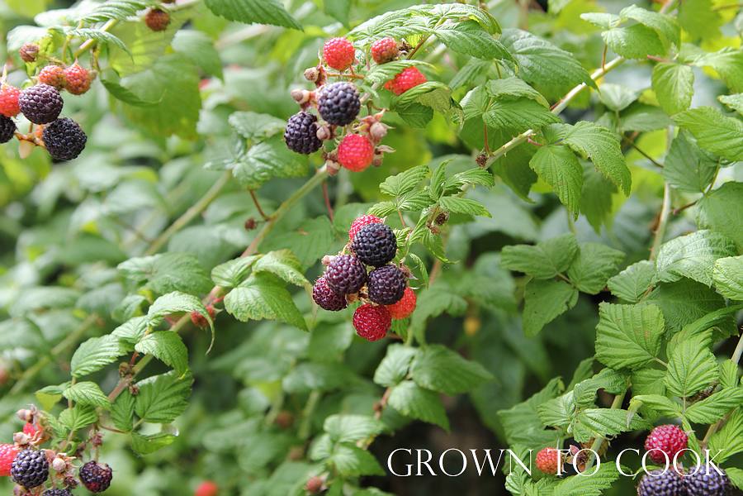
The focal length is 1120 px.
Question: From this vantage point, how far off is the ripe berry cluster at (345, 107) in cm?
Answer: 32cm

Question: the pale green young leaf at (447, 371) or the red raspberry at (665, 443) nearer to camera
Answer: the red raspberry

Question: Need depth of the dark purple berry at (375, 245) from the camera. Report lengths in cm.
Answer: 33cm

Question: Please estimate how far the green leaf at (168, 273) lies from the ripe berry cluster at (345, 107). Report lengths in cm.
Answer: 12cm

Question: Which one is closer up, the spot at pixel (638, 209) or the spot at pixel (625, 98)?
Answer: the spot at pixel (625, 98)

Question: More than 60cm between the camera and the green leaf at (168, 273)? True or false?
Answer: false

